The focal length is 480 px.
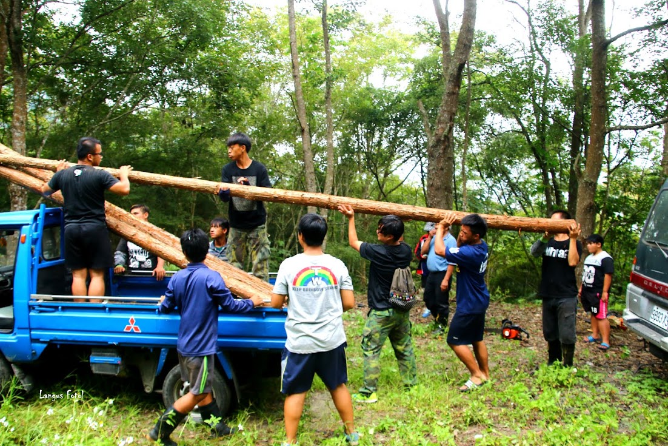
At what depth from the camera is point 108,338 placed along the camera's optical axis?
4.12m

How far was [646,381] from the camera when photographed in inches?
196

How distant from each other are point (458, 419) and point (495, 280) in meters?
9.47

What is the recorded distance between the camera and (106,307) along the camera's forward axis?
4.15 metres

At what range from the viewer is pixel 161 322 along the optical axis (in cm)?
398

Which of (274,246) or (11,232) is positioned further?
(274,246)

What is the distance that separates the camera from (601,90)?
853 cm

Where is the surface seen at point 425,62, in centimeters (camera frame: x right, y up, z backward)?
(246, 429, -1285)

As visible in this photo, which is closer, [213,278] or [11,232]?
[213,278]

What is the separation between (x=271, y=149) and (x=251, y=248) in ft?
33.9

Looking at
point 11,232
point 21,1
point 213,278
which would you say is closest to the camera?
point 213,278

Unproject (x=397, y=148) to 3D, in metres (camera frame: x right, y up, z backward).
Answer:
(2.06, 2.40, -15.59)

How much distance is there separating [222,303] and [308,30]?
14470 mm

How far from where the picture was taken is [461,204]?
46.9 ft

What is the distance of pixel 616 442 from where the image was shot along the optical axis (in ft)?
11.6

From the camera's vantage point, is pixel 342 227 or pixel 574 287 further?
pixel 342 227

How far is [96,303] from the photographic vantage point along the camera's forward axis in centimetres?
413

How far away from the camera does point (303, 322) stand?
3.46m

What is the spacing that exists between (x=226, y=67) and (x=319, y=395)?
891 centimetres

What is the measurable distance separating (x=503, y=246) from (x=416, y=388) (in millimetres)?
9922

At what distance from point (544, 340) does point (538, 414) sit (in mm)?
3197

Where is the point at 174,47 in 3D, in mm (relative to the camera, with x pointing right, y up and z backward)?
(-3685, 4042, -11070)

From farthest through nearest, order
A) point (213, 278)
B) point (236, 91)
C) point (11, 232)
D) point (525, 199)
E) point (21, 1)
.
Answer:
point (525, 199), point (236, 91), point (21, 1), point (11, 232), point (213, 278)
